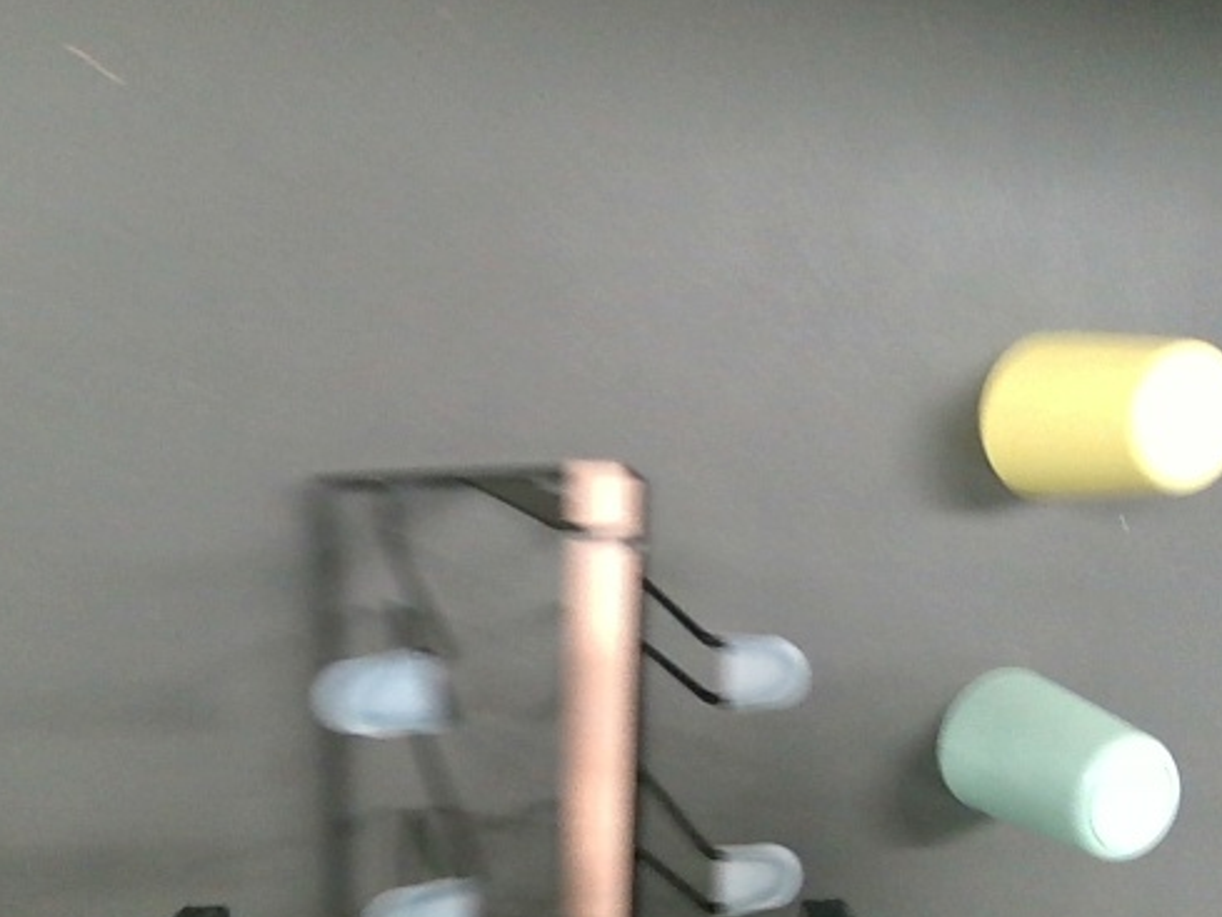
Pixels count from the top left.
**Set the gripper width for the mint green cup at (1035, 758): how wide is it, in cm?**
Roughly 6.4 cm.

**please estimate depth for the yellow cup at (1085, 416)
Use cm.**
Roughly 41.0 cm.

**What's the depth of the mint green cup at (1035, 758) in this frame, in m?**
Roughly 0.437 m.

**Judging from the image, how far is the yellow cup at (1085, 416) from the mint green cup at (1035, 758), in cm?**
Roughly 15.3 cm.

